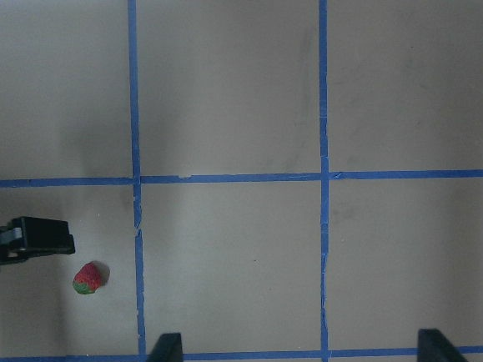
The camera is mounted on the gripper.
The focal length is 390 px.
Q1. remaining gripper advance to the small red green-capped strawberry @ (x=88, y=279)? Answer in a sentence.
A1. Along where the gripper points, the separation between its tips and the small red green-capped strawberry @ (x=88, y=279) is 31.5 centimetres.

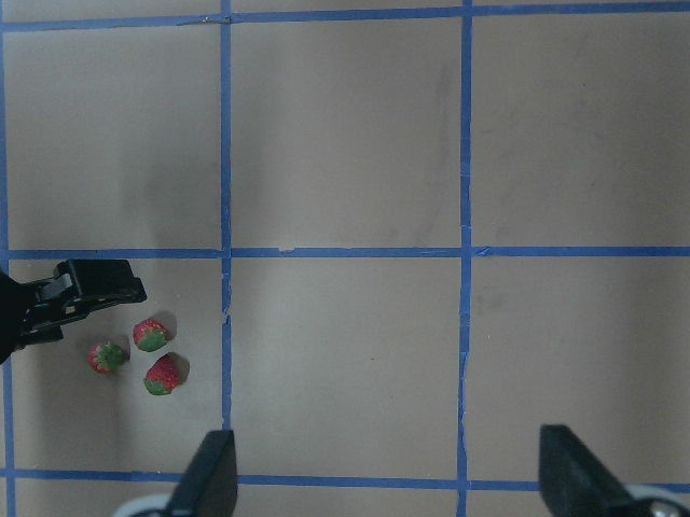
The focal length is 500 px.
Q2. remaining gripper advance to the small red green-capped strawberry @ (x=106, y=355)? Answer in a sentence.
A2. Along where the gripper points, the separation between its tips and the small red green-capped strawberry @ (x=106, y=355) is 33.1 centimetres.

